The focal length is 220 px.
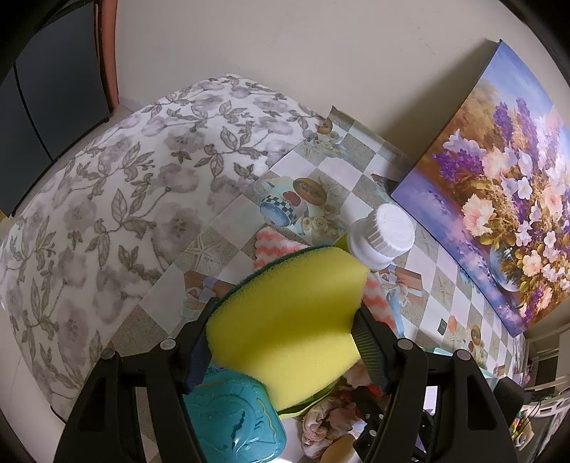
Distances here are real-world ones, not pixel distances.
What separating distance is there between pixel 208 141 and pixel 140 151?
0.371ft

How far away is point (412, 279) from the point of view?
11.34 inches

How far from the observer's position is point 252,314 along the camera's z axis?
0.287ft

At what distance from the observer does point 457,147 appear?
0.773 feet

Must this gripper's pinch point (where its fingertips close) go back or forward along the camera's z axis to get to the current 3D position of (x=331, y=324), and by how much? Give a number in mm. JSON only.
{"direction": "back", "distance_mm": 31}

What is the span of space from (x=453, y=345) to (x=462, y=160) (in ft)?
1.01

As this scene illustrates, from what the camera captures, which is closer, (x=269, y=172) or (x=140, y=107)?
(x=269, y=172)

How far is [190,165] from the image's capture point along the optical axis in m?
0.28

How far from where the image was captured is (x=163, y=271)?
212 mm

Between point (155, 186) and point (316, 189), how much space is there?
0.23 meters

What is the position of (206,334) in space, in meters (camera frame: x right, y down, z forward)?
(-0.034, 0.040, 0.087)

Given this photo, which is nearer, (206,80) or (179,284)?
(179,284)

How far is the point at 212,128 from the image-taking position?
31.6 centimetres

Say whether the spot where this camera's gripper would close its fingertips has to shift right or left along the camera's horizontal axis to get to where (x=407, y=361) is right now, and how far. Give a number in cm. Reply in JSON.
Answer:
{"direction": "right", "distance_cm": 4.5}

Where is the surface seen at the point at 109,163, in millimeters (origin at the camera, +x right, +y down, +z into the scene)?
(-273, -127, 244)

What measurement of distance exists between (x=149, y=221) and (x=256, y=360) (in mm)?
221

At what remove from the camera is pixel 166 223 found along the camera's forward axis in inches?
9.21

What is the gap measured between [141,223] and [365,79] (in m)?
0.45

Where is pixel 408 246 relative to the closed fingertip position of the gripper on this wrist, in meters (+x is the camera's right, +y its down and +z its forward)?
(0.113, -0.032, 0.046)

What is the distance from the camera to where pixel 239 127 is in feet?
1.08

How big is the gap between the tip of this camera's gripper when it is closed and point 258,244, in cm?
12.5

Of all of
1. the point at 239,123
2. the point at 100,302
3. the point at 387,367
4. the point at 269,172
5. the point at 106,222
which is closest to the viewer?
the point at 387,367

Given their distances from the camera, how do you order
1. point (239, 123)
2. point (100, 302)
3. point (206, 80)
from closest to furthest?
1. point (100, 302)
2. point (239, 123)
3. point (206, 80)

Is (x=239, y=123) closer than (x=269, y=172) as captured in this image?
No

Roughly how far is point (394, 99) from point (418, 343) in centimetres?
42.4

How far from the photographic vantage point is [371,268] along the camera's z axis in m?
0.21

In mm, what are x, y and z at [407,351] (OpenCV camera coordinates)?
(47, 41, 67)
